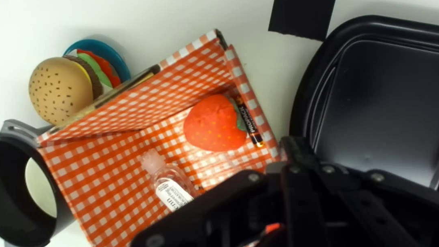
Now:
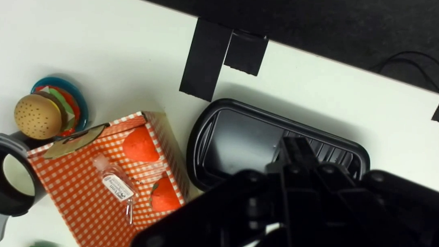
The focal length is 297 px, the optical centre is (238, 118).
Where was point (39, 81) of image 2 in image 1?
[68, 48]
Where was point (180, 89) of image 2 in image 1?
[270, 28]
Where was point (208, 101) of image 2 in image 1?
[321, 40]
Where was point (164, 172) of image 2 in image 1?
hidden
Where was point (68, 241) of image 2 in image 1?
out of view
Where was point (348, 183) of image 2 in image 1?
on the gripper
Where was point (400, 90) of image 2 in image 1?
out of view
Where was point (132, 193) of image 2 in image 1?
hidden
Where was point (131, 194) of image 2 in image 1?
hidden
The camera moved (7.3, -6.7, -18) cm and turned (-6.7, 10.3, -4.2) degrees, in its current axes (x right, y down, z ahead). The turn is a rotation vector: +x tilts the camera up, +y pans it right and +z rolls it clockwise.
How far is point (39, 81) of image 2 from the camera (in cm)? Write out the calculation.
Same point in image 1: (68, 48)
Lens distortion: small
Corrected for the turn = (68, 48) rotated by (6.7, -10.3, 4.2) degrees = (-13, -19)
Disparity in y = -19 - 81 = -100 px
Pixels from centre = -19 - 118 = -137 px
Depth = (focal length · move down - pixels from centre · move ahead) / disparity = (297 · (-6.7) - (-137) · (-18)) / (-100) = (-1989.9 - 2466) / (-100) = -4455.9 / (-100) = 44.6 cm
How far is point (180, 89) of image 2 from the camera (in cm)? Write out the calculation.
Same point in image 1: (270, 28)
Lens distortion: small
Corrected for the turn = (270, 28) rotated by (6.7, -10.3, 4.2) degrees = (225, -10)
Disparity in y = -10 - 89 = -99 px
Pixels from centre = -10 - 118 = -128 px
Depth = (focal length · move down - pixels from centre · move ahead) / disparity = (297 · (-6.7) - (-128) · (-18)) / (-99) = (-1989.9 - 2304) / (-99) = -4293.9 / (-99) = 43.4 cm
